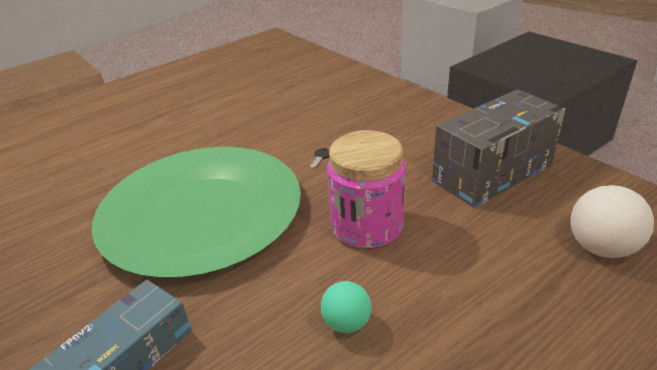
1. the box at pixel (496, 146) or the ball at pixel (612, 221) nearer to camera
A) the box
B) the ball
B)
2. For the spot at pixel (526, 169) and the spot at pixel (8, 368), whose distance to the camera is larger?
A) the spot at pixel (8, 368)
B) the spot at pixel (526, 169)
B)
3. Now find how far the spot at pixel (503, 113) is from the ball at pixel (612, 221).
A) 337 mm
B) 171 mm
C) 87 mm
B)
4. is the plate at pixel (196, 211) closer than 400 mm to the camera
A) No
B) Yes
A)
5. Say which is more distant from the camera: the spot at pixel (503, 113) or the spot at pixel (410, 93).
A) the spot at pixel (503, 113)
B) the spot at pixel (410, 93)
B)
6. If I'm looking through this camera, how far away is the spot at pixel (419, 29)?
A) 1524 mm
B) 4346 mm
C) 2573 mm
C)
